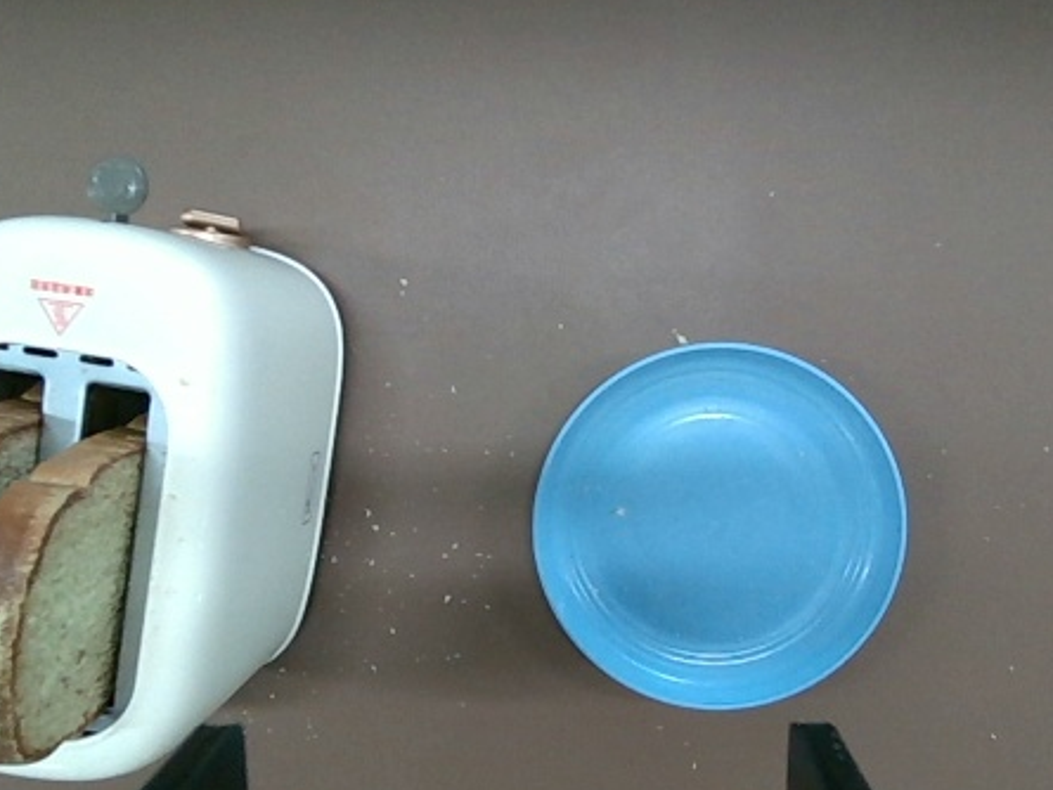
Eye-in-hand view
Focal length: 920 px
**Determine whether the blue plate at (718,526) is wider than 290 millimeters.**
no

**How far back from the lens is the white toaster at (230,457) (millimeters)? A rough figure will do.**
about 360 millimeters

